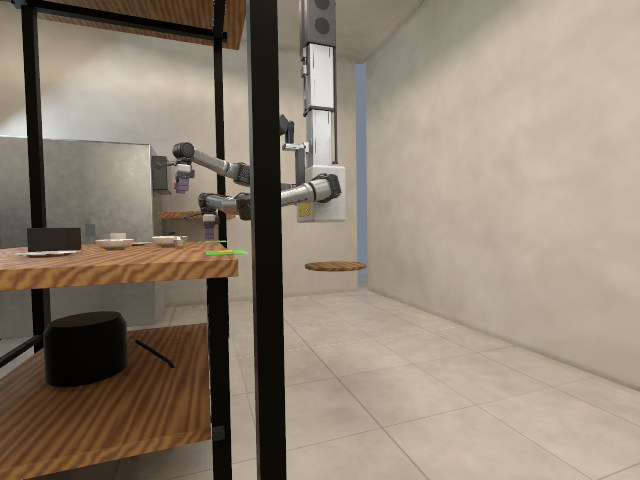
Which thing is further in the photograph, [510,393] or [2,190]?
[2,190]

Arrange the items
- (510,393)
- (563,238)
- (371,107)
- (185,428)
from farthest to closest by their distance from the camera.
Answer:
(371,107) > (563,238) > (510,393) > (185,428)

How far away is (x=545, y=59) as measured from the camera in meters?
2.063

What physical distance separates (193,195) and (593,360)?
3.626 metres

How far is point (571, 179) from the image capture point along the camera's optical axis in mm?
1937

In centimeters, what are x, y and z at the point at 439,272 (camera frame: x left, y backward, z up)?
(-109.9, -305.0, -29.9)

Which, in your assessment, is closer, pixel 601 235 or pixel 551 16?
pixel 601 235

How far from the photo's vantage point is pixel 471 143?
2647 mm

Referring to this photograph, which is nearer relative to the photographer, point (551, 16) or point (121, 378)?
point (121, 378)

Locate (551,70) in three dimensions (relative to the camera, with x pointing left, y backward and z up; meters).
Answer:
(-1.417, -2.030, 1.038)

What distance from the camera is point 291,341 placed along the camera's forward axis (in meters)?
2.468

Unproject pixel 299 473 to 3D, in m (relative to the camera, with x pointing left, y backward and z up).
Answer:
(0.071, -1.141, -0.803)

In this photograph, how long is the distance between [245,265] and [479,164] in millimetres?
2624

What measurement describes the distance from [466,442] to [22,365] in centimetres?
199.1

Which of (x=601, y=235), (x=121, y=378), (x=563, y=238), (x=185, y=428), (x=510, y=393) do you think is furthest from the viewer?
(x=563, y=238)

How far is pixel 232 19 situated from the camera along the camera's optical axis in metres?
2.498

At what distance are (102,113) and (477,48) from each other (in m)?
3.510

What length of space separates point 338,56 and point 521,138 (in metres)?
2.748

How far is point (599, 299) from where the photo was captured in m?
1.816

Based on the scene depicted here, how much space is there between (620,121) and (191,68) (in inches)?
146.67

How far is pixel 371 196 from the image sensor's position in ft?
13.915

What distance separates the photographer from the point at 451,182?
9.420ft

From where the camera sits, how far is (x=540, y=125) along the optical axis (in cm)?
210.5
